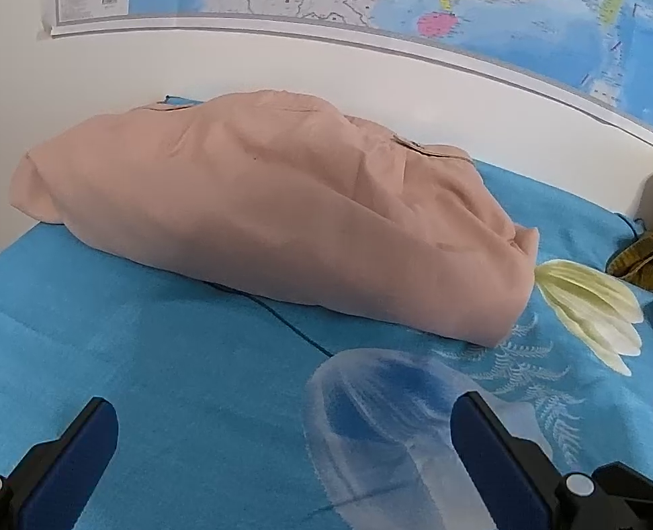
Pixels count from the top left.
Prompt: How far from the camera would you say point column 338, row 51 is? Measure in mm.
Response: 391 millimeters

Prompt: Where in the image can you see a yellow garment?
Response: not in the image

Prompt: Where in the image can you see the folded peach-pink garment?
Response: column 275, row 217

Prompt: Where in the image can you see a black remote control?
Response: black remote control not visible

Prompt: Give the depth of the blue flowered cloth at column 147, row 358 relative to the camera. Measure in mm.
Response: 213 millimeters

